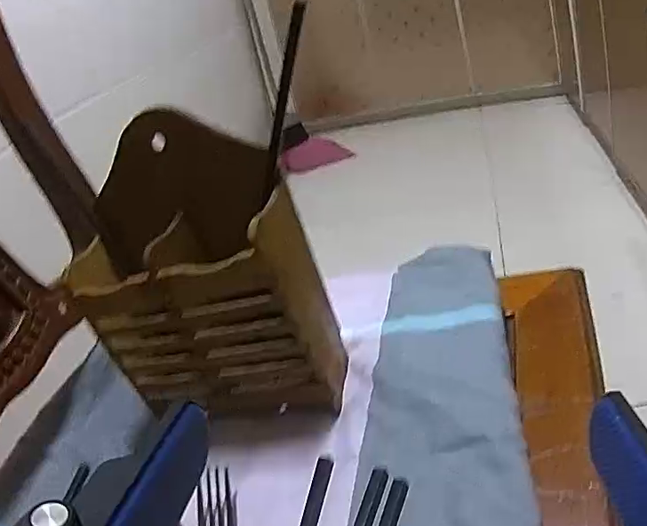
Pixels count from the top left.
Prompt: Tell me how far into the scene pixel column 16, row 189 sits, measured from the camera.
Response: 883 mm from the camera.

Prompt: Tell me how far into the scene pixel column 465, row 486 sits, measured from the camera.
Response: 256 mm from the camera.

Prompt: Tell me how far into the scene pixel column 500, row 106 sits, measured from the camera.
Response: 2085 mm from the camera.

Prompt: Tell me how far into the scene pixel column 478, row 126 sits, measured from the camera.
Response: 1964 mm from the camera.

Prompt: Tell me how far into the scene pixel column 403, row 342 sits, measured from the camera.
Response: 366 mm from the camera.

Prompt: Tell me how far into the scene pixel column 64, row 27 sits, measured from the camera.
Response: 1002 mm from the camera.

